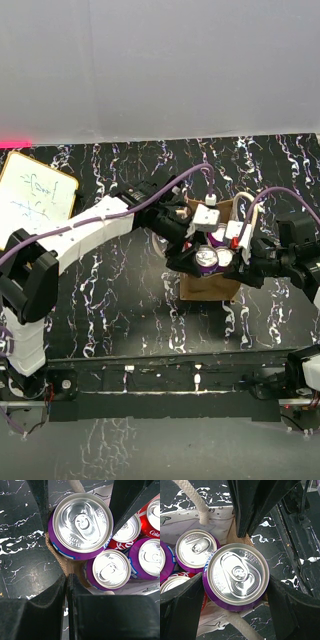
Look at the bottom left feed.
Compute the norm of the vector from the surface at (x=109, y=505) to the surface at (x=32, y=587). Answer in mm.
222 mm
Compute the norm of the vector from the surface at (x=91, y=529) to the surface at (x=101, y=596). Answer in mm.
92 mm
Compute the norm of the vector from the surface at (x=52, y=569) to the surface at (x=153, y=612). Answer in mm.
262 mm
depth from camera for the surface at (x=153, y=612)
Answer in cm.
3.6 cm
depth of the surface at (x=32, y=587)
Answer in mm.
277 mm
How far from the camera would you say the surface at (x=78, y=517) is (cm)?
11.9 cm
